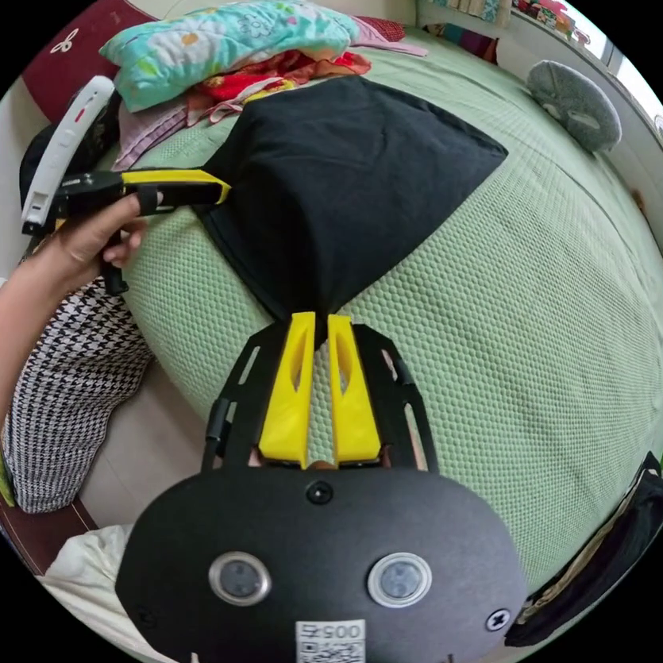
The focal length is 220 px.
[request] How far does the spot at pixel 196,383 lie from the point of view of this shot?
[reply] Roughly 0.189 meters.
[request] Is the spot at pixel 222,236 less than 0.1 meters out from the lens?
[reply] nope
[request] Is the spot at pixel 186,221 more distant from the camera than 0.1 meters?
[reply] yep
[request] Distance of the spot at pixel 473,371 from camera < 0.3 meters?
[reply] yep
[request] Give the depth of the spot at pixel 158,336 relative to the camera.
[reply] Roughly 0.201 meters from the viewpoint.
